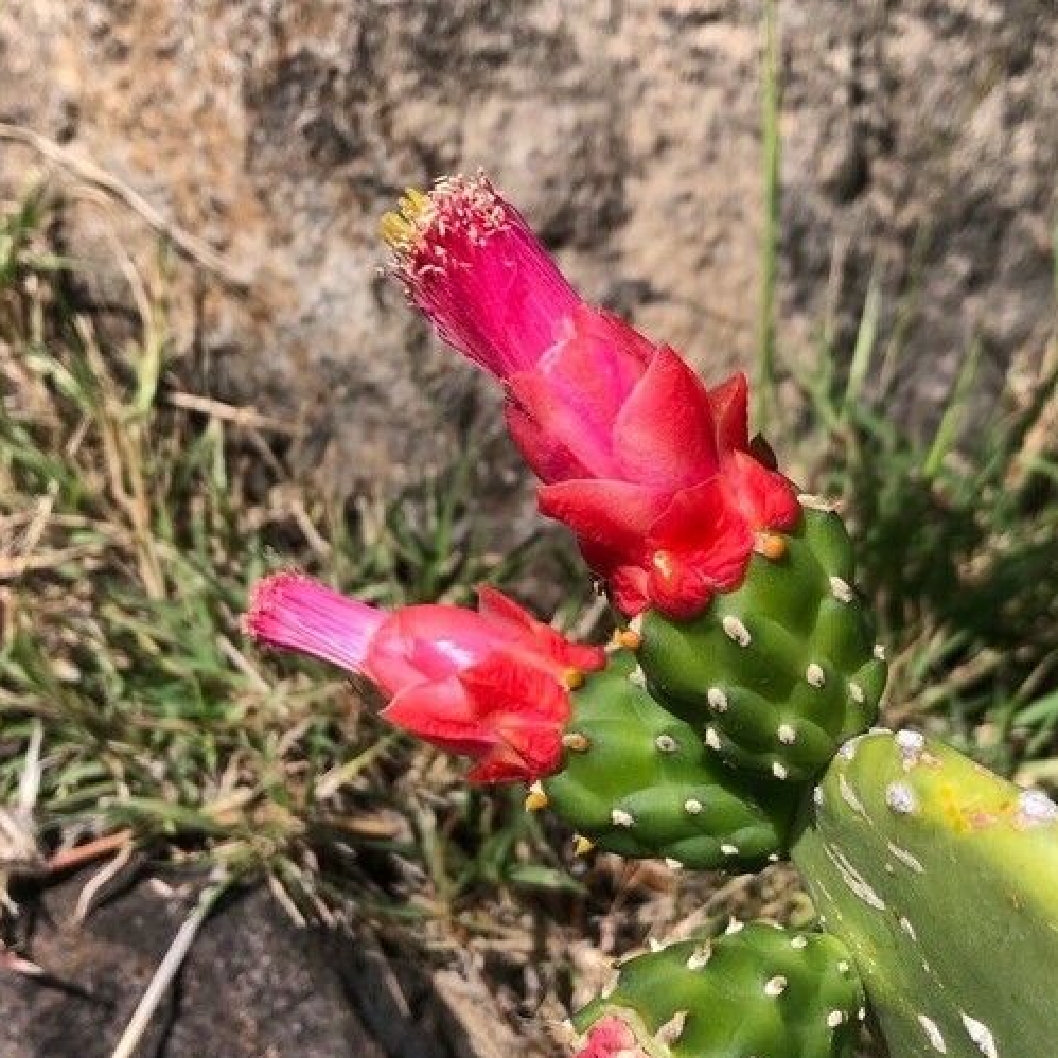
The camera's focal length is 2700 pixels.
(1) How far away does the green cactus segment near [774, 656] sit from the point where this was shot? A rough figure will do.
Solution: 0.31 m.
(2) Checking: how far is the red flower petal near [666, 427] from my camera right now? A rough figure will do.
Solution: 0.31 m from the camera.
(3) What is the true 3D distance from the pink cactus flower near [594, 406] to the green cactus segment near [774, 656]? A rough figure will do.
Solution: It comes to 0.04 m.
